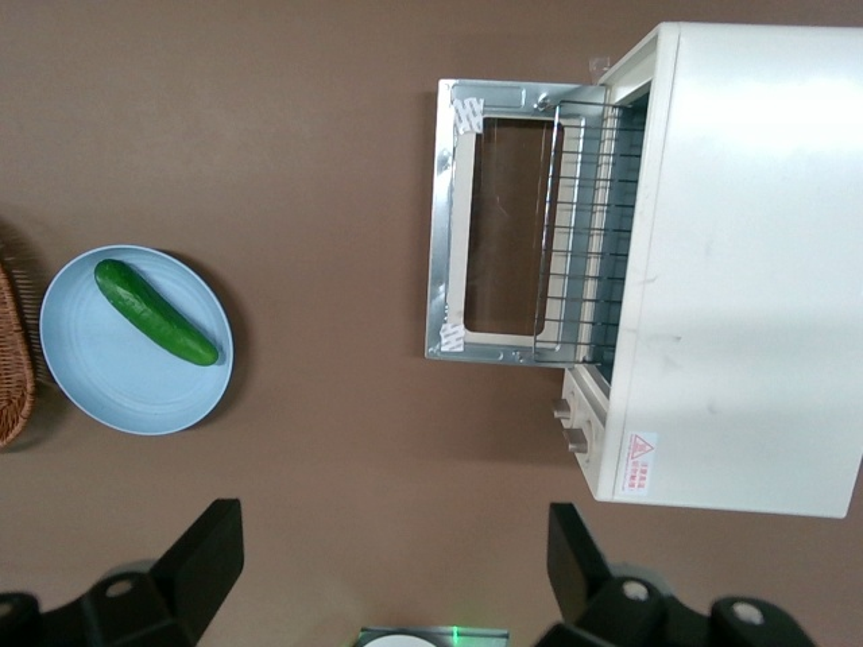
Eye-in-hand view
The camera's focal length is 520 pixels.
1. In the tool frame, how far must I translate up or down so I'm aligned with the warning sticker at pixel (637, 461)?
Down: 0.087 m.
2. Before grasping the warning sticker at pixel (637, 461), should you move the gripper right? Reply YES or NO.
YES.
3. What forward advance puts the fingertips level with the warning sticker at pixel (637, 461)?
0.245 m.
